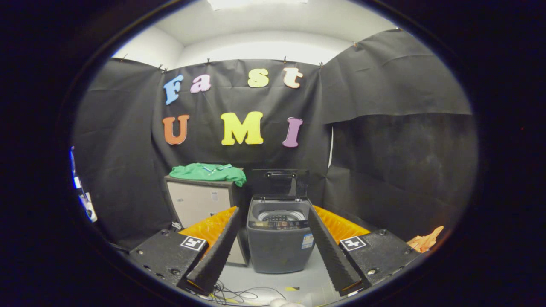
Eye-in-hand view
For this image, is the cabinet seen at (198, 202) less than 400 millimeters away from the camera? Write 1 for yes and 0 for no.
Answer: 0
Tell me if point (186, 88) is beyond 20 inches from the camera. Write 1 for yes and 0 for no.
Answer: 1
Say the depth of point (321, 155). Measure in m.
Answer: Approx. 1.261 meters
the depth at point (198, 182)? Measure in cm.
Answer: Approx. 56.3 centimeters
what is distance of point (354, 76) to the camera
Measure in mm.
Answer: Approx. 723 millimeters
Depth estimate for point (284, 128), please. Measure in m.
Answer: Approx. 1.177 meters
